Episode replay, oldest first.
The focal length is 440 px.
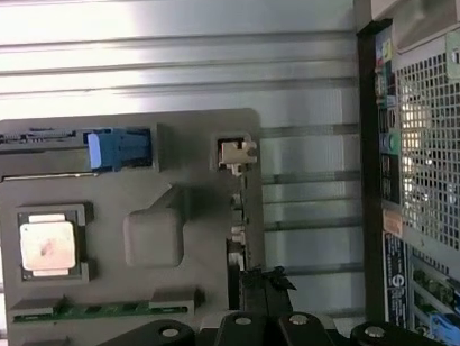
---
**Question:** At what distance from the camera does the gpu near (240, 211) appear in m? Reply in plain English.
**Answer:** 0.300 metres or so.

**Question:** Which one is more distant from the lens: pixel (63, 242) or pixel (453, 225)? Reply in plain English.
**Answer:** Pixel (63, 242) is further away.

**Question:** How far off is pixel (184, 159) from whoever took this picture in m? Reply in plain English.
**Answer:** Around 0.369 metres.

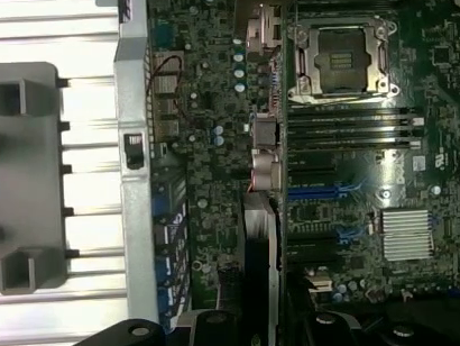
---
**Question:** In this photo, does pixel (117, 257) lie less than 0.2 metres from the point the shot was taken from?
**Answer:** no

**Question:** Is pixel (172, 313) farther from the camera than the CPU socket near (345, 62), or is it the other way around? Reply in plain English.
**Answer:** The CPU socket near (345, 62).

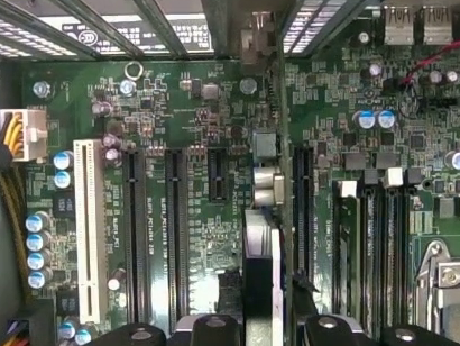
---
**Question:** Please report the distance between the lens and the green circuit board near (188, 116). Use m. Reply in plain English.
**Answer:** It's roughly 0.216 metres from the lens.

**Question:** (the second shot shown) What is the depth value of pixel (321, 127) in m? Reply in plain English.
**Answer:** Depth: 0.389 metres.

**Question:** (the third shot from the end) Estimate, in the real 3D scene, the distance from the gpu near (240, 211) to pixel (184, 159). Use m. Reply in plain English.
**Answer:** Estimated: 0.091 metres.

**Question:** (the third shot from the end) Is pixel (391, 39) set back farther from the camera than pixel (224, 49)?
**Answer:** no

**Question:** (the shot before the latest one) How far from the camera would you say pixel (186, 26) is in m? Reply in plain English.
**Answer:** 0.383 metres.

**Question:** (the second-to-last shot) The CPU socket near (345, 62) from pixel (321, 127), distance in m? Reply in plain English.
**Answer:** Roughly 0.061 metres in a straight line.

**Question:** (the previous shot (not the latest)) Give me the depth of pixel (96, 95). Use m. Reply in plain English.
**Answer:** Looks like 0.408 metres.

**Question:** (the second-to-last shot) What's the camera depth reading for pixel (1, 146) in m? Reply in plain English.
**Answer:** I'd say 0.407 metres.

